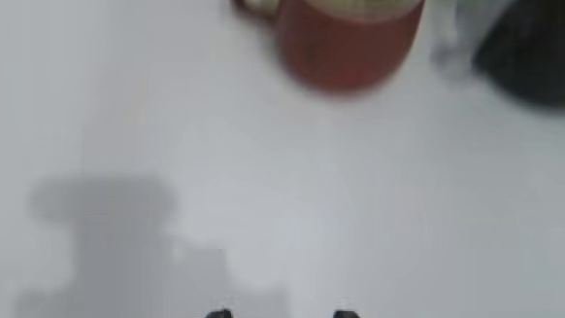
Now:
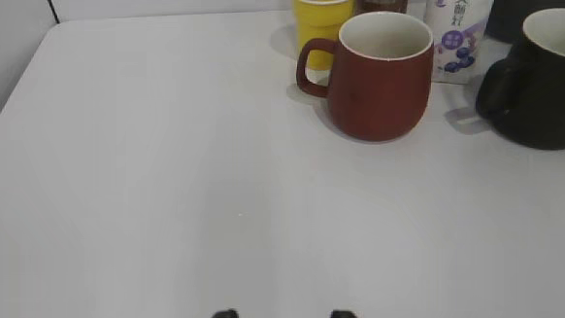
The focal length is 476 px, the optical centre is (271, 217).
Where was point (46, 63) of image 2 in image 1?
out of view
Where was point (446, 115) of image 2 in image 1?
[431, 52]
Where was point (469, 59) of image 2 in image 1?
out of view
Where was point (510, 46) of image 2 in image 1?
out of view
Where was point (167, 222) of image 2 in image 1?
[67, 231]
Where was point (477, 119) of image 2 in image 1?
[470, 57]
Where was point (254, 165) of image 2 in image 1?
[180, 136]
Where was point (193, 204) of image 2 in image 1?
[101, 202]
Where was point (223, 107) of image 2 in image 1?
[133, 29]
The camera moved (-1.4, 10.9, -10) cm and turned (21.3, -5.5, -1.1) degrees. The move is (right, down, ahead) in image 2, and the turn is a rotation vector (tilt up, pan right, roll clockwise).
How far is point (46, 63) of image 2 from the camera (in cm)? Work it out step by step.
Match in image 1: out of view, so can't triangulate
Depth ≈ 54.2 cm
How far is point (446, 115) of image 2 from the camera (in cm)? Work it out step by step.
Match in image 1: (431, 52)
Lens distortion: small
Corrected for the turn = (431, 52) rotated by (-21.3, 5.5, 1.1) degrees = (475, 236)
Disparity in y = 236 - 115 = 121 px
Pixels from centre = 236 - 217 = 19 px
Depth = (focal length · move down - pixels from centre · move ahead) / disparity = (476 · 10.9 - 19 · (-10)) / 121 = (5188.4 - (-190)) / 121 = 5378.4 / 121 = 44.4 cm
